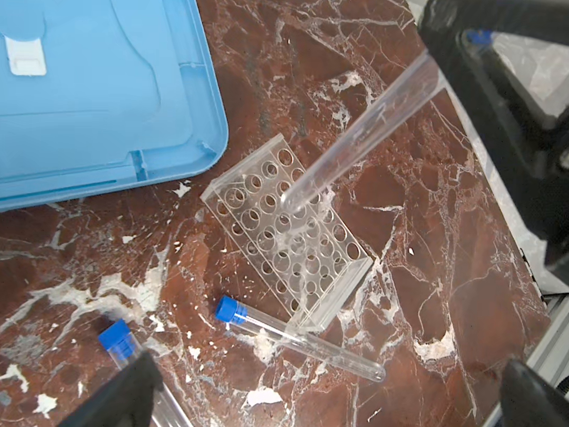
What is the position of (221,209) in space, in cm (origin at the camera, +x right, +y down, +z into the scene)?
(-4.9, -0.4, 29.4)

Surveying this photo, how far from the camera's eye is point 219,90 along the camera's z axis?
0.299 meters

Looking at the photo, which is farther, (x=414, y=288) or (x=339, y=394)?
(x=414, y=288)

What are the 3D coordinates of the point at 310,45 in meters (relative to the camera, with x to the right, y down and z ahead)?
(0.030, -0.177, 0.383)

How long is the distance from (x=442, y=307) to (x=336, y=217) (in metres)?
0.157

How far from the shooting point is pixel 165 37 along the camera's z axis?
0.302 m

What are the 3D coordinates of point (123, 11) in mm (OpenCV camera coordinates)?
(-129, -154, 291)

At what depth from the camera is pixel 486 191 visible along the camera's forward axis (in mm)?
470

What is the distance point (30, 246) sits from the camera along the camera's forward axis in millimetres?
240

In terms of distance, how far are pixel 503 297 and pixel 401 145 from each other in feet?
0.739

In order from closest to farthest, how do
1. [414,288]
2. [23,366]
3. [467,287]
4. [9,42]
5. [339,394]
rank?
[23,366] < [9,42] < [339,394] < [414,288] < [467,287]

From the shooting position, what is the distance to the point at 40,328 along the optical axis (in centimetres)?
23.4

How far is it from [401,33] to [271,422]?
460 mm

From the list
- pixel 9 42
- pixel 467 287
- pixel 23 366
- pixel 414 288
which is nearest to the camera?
pixel 23 366

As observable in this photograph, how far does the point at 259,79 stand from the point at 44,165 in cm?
18.6

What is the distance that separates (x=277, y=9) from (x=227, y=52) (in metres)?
0.090

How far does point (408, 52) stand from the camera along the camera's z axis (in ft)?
1.519

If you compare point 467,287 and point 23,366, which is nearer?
point 23,366

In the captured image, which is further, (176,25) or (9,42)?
(176,25)

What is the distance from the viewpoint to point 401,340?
34.6 centimetres

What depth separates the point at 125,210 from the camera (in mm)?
267

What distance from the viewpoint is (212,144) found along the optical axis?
0.984 feet

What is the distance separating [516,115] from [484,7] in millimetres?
43
